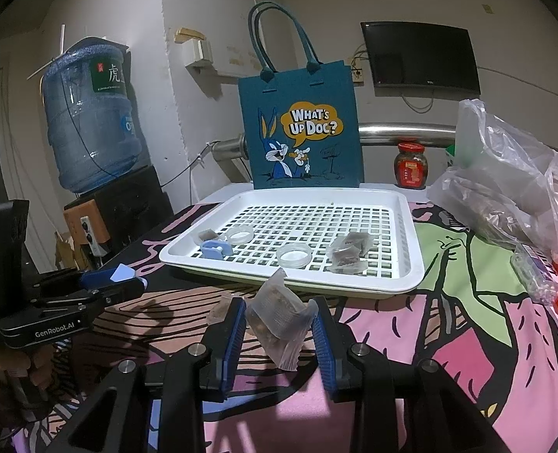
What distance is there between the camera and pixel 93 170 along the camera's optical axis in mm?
432

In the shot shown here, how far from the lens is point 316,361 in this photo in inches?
6.45

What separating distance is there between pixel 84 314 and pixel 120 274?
0.253 feet

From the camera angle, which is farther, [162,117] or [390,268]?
[162,117]

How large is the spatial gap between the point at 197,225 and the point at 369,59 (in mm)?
1531

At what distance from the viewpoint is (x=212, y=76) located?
0.65 metres

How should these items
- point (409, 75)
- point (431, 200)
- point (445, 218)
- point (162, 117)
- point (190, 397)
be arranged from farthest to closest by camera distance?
point (409, 75) → point (162, 117) → point (431, 200) → point (445, 218) → point (190, 397)

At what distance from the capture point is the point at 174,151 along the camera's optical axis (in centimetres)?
60.5

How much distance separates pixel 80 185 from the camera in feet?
1.44

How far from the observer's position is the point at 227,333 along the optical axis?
0.08m

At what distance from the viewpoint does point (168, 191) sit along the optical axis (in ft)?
2.22

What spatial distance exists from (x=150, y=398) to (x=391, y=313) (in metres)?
0.20

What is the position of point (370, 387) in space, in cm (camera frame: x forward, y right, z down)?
(5.3, 2.7, 4.5)

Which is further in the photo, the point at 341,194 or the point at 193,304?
the point at 341,194

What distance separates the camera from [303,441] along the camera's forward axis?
10.4 centimetres

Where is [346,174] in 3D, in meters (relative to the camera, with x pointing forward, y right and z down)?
(0.499, 0.147, -0.114)

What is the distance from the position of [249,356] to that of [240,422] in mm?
61

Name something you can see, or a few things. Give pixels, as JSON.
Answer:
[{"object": "clear packet", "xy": [280, 321]}]
